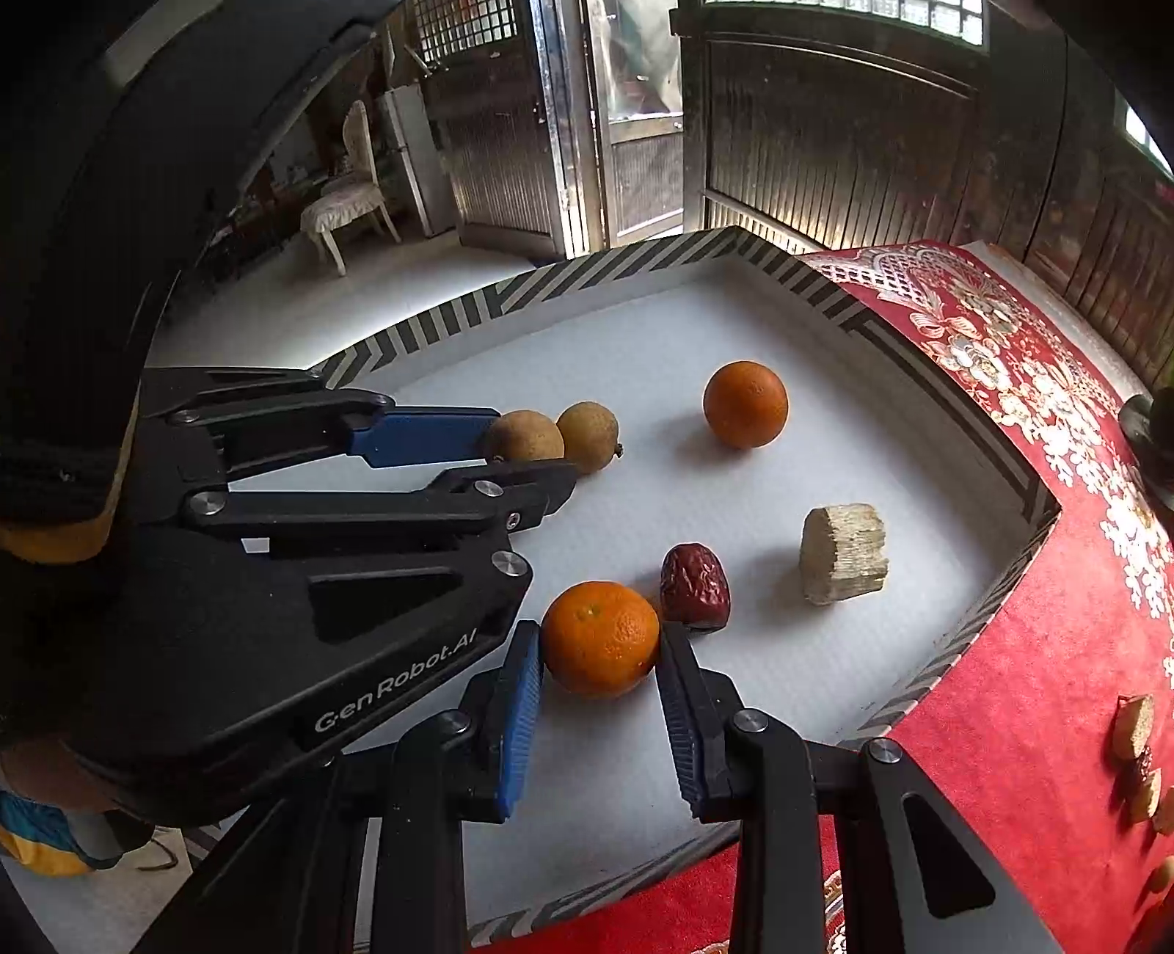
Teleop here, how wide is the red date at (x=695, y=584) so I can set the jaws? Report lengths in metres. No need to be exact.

About 0.02 m.

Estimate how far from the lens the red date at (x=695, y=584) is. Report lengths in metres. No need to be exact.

0.13 m or so.

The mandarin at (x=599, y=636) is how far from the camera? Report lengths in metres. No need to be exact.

The depth is 0.11 m.

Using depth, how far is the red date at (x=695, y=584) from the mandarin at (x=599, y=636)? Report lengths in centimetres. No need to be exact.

That's roughly 3 cm.

